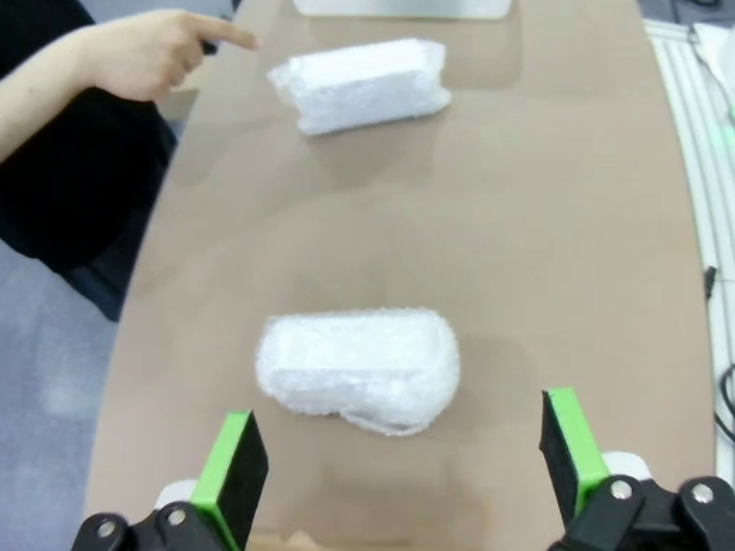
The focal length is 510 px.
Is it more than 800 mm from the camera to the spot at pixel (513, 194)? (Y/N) N
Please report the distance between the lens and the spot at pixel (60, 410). 147.2 cm
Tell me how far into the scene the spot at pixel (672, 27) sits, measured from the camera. 76.7 cm
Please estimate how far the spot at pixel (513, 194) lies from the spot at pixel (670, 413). 26.7 cm
